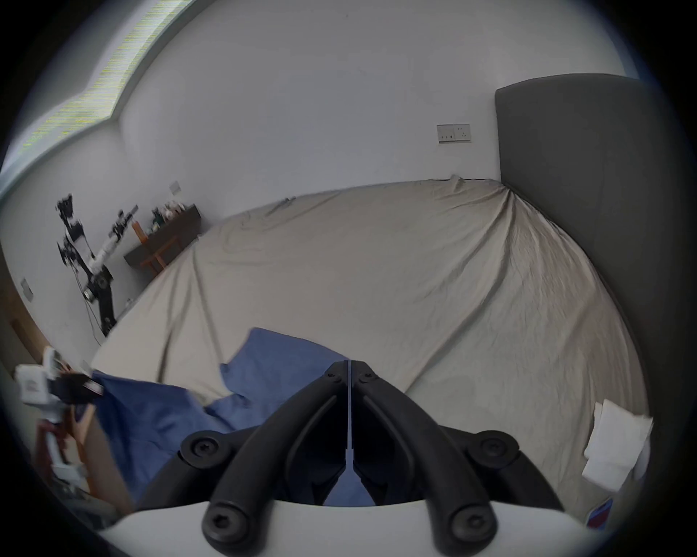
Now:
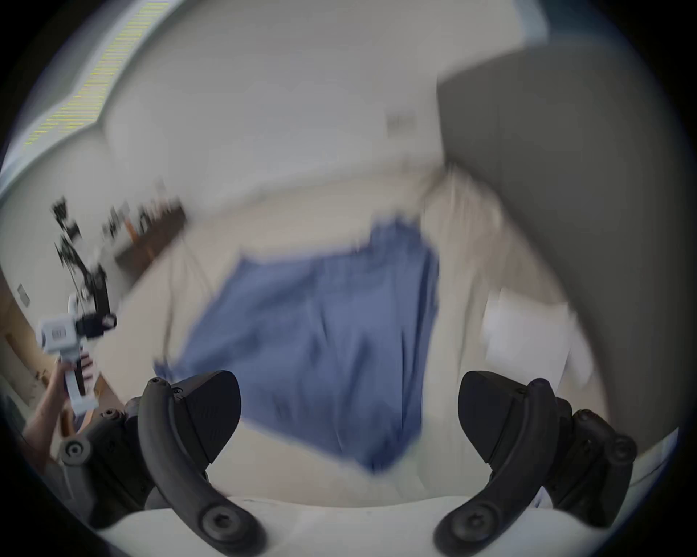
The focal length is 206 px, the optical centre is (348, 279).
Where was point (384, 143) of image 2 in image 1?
[434, 157]
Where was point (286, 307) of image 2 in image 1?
hidden
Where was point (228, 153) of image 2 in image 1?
[249, 156]
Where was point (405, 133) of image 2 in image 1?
[458, 147]
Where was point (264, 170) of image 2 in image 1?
[289, 178]
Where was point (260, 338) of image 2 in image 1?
hidden
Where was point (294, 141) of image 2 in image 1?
[328, 146]
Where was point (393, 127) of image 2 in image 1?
[445, 139]
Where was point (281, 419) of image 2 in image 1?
out of view
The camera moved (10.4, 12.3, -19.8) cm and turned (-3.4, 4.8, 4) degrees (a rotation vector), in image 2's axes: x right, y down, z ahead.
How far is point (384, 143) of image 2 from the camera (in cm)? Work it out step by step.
In image 1: (434, 157)
Lens distortion: too large to triangulate
Depth by eye ≈ 109.4 cm
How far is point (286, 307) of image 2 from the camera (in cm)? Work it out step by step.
In image 1: hidden, so can't triangulate
Depth by eye ≈ 47.5 cm
